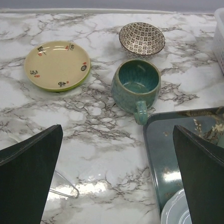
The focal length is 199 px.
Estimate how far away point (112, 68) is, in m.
0.511
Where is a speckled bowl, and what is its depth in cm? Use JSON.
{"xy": [141, 37], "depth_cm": 54.0}
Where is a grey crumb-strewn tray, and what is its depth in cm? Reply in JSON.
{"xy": [165, 148], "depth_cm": 41.5}
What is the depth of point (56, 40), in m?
0.508
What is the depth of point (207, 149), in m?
0.096
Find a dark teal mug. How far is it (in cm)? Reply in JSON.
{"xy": [136, 82], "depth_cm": 47.9}
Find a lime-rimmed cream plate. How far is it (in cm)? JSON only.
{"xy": [57, 65], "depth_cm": 48.6}
